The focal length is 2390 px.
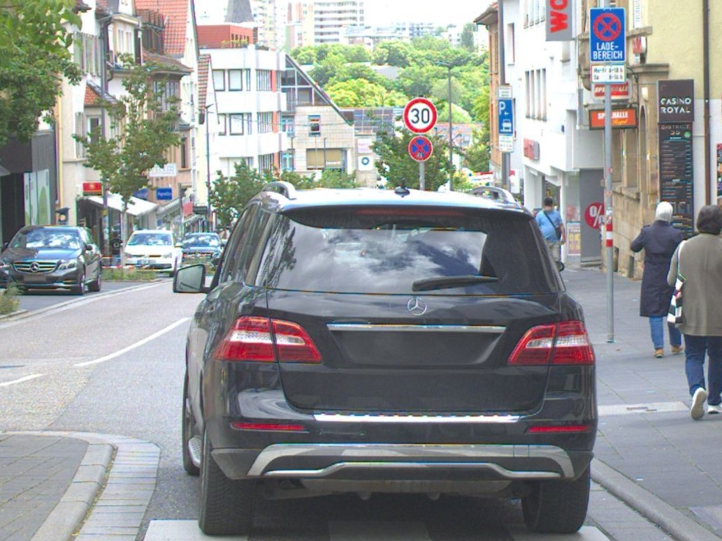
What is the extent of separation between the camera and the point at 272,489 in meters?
10.9

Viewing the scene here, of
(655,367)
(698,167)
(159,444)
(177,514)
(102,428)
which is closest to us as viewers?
(177,514)

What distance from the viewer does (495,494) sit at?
11168 millimetres

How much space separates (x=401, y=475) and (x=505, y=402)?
0.58 metres

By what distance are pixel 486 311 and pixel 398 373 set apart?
0.49m

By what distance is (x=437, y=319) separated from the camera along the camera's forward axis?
1088 cm

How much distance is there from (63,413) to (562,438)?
960cm

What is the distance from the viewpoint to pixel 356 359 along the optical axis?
10903 mm

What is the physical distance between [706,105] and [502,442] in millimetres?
34809

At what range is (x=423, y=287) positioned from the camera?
11.1m

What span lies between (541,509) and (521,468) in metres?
0.93

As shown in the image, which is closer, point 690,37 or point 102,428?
point 102,428

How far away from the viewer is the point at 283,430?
10815mm

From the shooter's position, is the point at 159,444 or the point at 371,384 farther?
the point at 159,444

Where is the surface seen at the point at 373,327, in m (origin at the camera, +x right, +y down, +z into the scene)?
(0.06, 0.26, 10.93)

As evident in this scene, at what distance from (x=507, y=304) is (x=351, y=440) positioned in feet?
3.16

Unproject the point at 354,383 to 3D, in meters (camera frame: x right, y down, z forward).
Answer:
(-0.03, 0.51, 10.79)

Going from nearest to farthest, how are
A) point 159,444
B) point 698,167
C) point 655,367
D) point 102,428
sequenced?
1. point 159,444
2. point 102,428
3. point 655,367
4. point 698,167

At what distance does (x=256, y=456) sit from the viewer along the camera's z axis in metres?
10.8

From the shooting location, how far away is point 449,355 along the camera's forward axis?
35.9 ft

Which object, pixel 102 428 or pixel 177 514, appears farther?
pixel 102 428

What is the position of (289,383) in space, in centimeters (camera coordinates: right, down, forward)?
(-32, 51, 1087)

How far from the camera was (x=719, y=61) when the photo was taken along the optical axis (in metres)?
45.3
